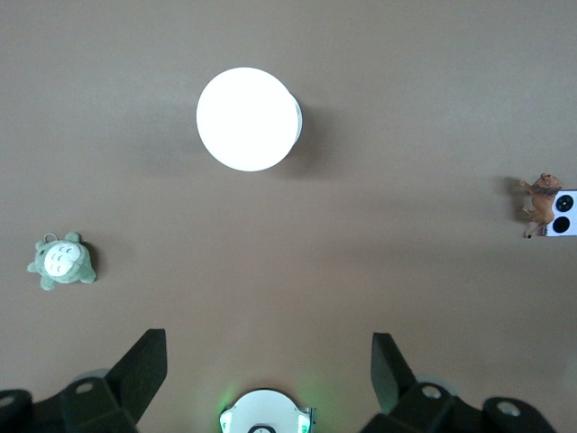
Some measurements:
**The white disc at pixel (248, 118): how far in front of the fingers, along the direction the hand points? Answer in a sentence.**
Along the gripper's pointing direction, the white disc at pixel (248, 118) lies ahead of the fingertips by 0.243 meters.

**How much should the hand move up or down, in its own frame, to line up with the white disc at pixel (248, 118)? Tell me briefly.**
It's 0.156 meters up.

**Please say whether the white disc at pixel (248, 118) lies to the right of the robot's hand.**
No.

